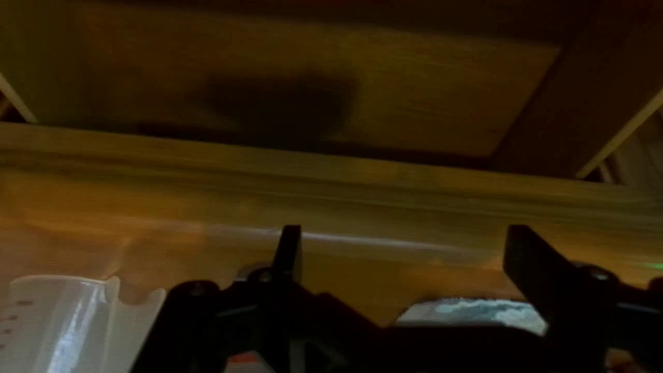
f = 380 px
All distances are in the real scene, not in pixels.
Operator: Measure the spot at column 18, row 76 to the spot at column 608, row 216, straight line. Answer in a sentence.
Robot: Taking depth into account, the spot at column 18, row 76 and the spot at column 608, row 216 are 47.5 cm apart.
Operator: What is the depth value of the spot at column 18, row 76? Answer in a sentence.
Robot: The camera is separated from the spot at column 18, row 76 by 32.8 cm.
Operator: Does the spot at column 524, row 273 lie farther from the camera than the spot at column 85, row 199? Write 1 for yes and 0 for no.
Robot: 0
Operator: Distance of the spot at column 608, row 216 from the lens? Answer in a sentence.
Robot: The spot at column 608, row 216 is at a depth of 25.3 cm.
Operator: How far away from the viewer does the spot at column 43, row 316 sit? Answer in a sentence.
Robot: The range from the camera to the spot at column 43, row 316 is 23.7 cm.
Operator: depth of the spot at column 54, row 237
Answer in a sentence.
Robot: The spot at column 54, row 237 lies at roughly 20.7 cm from the camera.
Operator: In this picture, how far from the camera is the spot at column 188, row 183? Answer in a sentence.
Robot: The spot at column 188, row 183 is at a depth of 21.4 cm.
